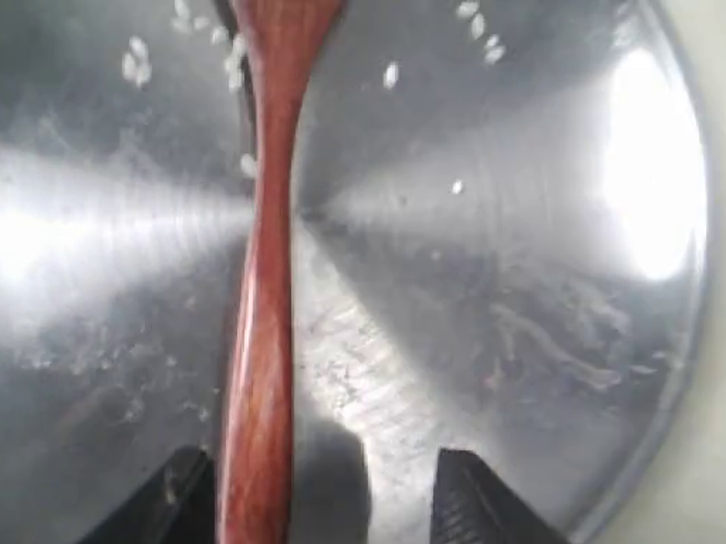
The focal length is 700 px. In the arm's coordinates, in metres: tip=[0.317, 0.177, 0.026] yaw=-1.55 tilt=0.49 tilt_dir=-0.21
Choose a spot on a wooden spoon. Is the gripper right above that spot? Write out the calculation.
Wooden spoon: pixel (284, 31)
Where the gripper would land: (304, 473)
Offset right in the image ≈ -0.007 m
Offset up in the image ≈ 0.100 m
Image right, in the arm's axes = (cos(yaw), sin(yaw)) = (cos(-1.55), sin(-1.55)) = (0.021, -1.000)
Image up, in the arm's axes = (-sin(yaw), cos(yaw)) = (1.000, 0.021)
Move = offset right × image right + offset up × image up = -0.007 × (0.021, -1.000) + 0.100 × (1.000, 0.021) = (0.100, 0.009) m
Goal = tip + move = (0.317, 0.177) + (0.100, 0.009) = (0.417, 0.186) m
Length of the move = √(0.100² + 0.009²) = 0.100 m
Lined up (within 0.02 m)? 0.100 ≥ 0.02, so no
